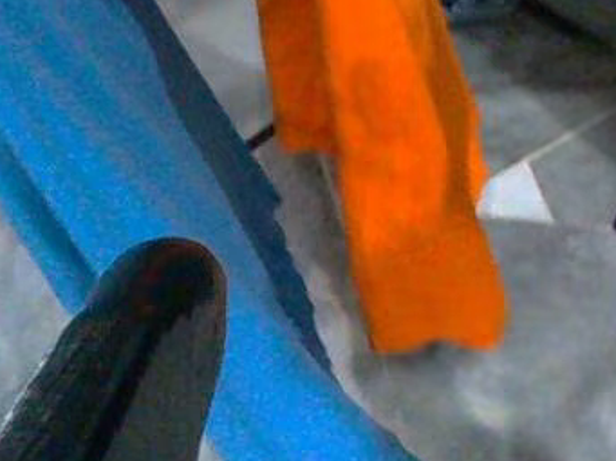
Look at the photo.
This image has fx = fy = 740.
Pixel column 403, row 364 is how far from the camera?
Its depth is about 78.9 centimetres.

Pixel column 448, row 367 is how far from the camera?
Its depth is about 77.2 centimetres.

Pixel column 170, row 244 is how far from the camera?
Its depth is about 9.7 centimetres.

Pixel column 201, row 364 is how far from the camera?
Its depth is about 9.3 centimetres.

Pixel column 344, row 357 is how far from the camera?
Its depth is about 81.5 centimetres.

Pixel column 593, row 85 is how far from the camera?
Its depth is about 90.1 centimetres.

